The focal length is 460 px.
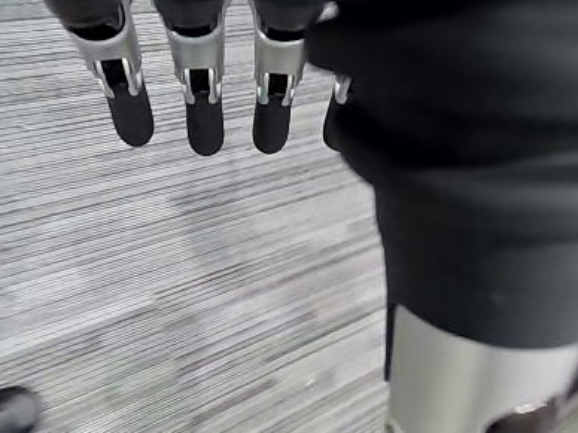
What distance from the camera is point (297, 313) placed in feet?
2.308

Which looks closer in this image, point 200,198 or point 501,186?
point 501,186

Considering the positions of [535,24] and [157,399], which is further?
[157,399]

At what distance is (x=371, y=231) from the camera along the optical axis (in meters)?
0.796

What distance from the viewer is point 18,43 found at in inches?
22.54

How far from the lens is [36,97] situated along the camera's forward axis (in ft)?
1.878

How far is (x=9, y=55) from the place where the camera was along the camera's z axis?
1.855ft

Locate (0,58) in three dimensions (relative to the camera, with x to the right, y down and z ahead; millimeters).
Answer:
(-350, -191, 560)

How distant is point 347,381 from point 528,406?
0.708 m

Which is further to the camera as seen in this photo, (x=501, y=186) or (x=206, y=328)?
(x=206, y=328)

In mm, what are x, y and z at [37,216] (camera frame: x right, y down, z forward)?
(-305, 0, 553)

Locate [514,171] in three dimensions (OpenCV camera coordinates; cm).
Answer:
(2.5, -0.5, 5.3)

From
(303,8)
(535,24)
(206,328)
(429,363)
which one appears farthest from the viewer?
(206,328)

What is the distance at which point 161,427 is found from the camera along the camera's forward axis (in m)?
0.585

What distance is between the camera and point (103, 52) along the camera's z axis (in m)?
0.127

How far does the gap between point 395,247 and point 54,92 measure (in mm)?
623

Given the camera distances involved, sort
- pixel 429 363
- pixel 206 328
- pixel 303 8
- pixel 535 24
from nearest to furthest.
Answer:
pixel 535 24
pixel 429 363
pixel 303 8
pixel 206 328

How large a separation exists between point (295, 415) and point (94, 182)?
0.440 m

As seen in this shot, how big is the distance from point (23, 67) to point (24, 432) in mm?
436

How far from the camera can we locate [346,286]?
29.76 inches

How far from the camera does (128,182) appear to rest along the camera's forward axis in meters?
0.611
